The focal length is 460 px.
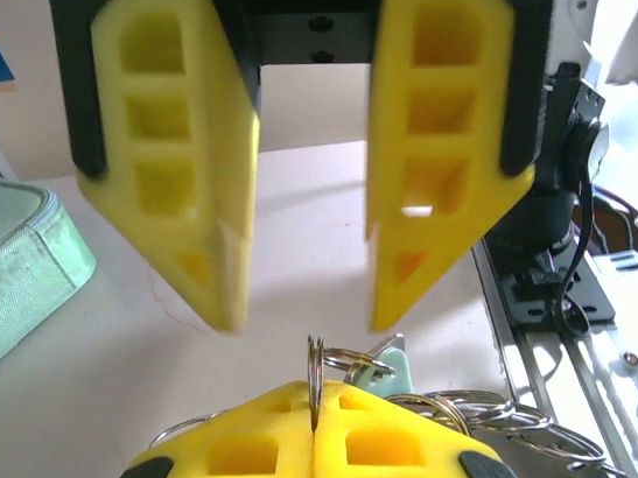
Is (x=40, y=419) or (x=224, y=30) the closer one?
(x=224, y=30)

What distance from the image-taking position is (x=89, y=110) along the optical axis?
0.075m

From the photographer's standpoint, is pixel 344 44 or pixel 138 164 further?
pixel 344 44

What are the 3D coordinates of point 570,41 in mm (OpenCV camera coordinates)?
(155, -122, 282)

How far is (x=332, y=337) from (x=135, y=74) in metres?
0.298

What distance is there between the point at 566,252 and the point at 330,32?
32.3cm

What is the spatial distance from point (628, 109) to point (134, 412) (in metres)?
0.613

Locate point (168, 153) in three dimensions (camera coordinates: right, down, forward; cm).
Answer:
(-2.5, -1.4, 7.6)

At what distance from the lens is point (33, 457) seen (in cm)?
31.0

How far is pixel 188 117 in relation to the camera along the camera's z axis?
0.249 feet

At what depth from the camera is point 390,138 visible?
75 millimetres

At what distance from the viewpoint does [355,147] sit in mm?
585

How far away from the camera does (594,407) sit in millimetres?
278

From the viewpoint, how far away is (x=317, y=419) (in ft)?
0.247

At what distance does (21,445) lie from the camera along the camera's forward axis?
319mm

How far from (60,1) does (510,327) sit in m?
0.334

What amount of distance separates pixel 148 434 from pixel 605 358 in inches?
12.19

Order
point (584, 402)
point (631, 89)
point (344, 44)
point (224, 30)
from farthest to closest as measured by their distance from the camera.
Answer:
point (631, 89), point (584, 402), point (344, 44), point (224, 30)

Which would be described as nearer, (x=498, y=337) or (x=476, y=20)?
(x=476, y=20)

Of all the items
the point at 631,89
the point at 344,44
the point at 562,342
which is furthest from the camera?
the point at 631,89

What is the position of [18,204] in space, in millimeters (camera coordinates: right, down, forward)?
(-282, -32, 420)

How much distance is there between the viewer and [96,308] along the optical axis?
423 millimetres

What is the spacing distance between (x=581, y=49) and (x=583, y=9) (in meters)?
0.023
